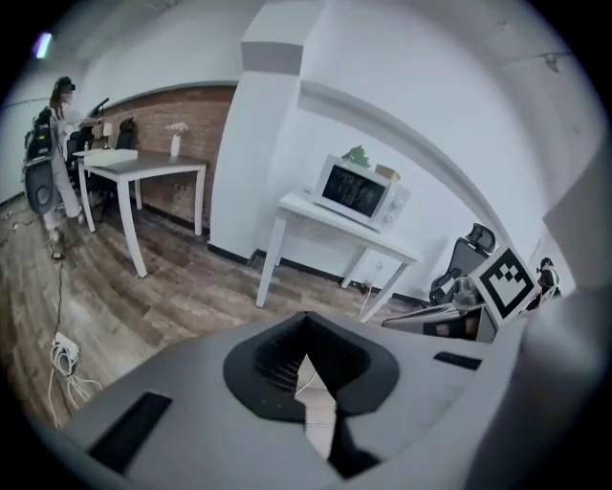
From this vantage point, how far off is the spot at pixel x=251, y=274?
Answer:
3.9 ft.
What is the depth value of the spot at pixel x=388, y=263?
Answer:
4.4 ft.
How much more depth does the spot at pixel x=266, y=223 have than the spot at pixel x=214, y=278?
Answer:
0.8 ft.
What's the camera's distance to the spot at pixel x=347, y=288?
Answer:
4.8 ft.
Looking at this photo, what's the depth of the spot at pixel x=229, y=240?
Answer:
3.8 ft.
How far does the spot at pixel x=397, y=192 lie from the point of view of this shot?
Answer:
1.9 ft.
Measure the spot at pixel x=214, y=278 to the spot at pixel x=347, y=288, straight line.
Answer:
4.2 ft.
